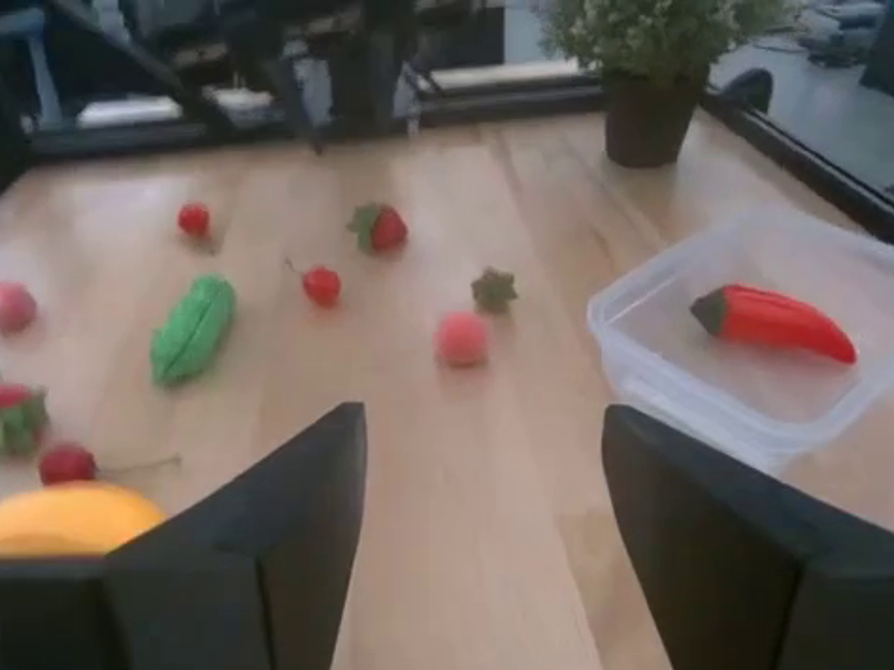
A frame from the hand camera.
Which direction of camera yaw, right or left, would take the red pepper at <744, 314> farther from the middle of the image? left
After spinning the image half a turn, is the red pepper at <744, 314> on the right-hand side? no
